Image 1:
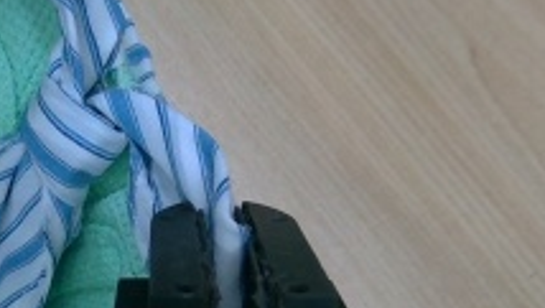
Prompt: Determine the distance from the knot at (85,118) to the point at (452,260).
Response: 128 mm

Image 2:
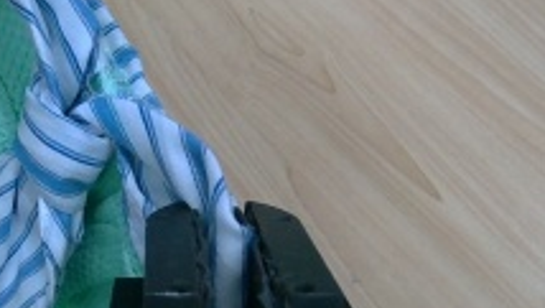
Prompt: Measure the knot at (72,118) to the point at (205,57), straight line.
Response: 188 mm

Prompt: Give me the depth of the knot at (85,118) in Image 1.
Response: 97 mm

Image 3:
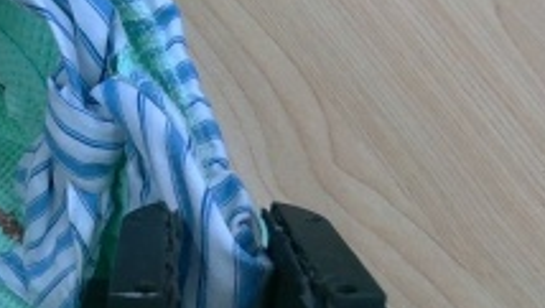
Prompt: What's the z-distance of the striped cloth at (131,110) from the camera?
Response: 89 mm

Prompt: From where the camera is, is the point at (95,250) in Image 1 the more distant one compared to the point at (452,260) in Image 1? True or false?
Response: False

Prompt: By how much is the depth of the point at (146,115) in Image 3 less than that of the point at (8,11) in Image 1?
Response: 33 mm

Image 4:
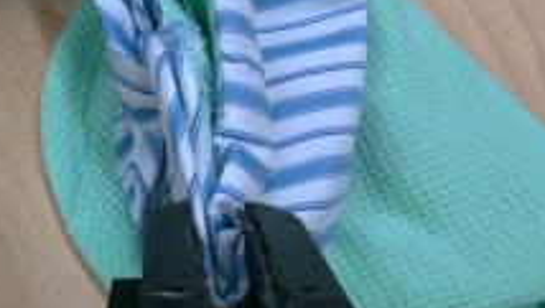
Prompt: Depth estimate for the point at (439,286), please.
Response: 147 mm

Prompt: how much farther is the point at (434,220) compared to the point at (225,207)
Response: 57 mm

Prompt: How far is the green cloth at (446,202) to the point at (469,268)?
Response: 18 mm

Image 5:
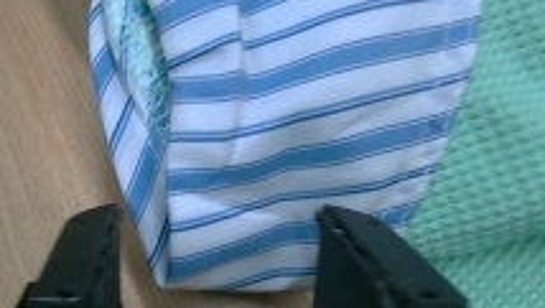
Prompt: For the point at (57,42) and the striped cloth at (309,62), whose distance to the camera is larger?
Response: The point at (57,42)

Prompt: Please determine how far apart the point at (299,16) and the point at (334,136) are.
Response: 28 mm

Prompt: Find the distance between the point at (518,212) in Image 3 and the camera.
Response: 227 mm

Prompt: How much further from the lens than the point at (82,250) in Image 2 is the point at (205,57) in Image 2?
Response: 160 mm

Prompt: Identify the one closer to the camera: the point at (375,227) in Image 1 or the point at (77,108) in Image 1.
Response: The point at (77,108) in Image 1

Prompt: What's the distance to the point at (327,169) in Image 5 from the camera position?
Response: 102 mm

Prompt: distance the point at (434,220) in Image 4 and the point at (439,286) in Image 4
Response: 18 mm

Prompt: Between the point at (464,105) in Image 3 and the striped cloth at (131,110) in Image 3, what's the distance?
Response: 182 mm

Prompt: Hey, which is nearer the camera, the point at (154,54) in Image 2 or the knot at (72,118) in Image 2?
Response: The knot at (72,118) in Image 2

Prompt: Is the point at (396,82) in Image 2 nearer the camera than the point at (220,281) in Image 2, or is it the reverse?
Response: The point at (220,281) in Image 2

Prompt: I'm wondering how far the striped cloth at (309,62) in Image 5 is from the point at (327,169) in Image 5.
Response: 19 mm

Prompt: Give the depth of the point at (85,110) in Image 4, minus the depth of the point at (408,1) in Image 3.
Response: -102 mm

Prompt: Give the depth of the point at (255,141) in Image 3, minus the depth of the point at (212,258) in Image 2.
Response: 124 mm

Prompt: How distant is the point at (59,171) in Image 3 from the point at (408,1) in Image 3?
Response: 199 mm

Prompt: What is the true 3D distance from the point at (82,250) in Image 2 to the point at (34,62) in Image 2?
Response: 40 mm

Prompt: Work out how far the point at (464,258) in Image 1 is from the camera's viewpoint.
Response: 182 mm

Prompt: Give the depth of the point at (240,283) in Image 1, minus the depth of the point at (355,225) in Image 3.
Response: -118 mm

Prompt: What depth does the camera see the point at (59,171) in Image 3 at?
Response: 95 mm

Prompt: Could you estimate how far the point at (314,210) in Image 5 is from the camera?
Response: 98 mm

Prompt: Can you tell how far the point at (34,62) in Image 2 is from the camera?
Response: 105 mm

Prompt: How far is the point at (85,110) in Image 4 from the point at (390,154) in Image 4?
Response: 86 mm

